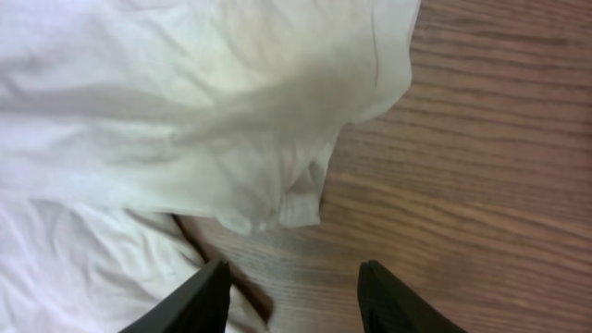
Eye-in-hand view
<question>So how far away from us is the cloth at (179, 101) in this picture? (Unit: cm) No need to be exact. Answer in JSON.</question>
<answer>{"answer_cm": 21}</answer>
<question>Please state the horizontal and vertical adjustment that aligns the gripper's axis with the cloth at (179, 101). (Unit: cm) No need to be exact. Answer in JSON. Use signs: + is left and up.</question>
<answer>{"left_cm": 8, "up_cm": 3}</answer>
